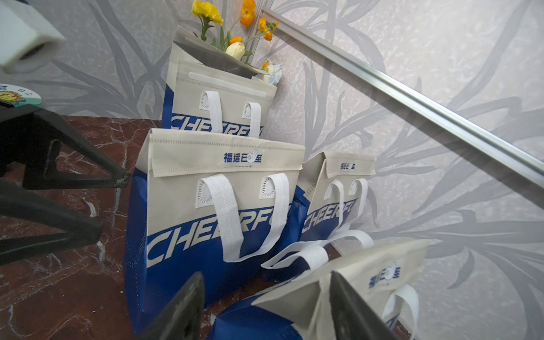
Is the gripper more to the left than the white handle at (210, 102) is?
No
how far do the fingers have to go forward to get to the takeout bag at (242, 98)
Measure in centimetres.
33.5 cm
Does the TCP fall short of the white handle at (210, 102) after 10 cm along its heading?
Yes
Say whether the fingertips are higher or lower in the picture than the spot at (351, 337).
Higher
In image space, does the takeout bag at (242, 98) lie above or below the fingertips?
Above
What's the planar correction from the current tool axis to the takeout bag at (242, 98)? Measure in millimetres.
Left: 49 mm, up: 39 mm
